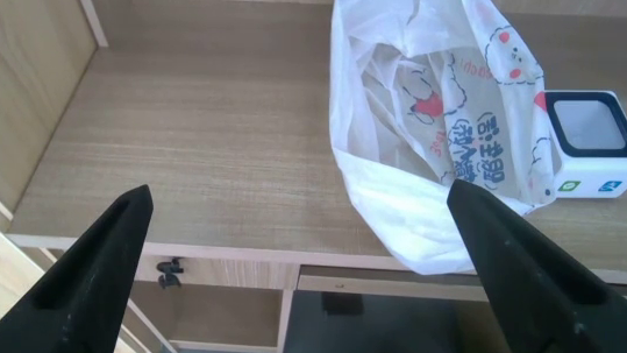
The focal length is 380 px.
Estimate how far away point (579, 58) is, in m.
0.59
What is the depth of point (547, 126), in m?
0.38
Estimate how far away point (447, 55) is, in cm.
51.4
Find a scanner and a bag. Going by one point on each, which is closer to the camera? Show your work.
Scanner: pixel (589, 142), depth ~ 41.1 cm
Bag: pixel (437, 124), depth ~ 49.8 cm
Depths: 41.1 < 49.8
Closer to the camera: scanner
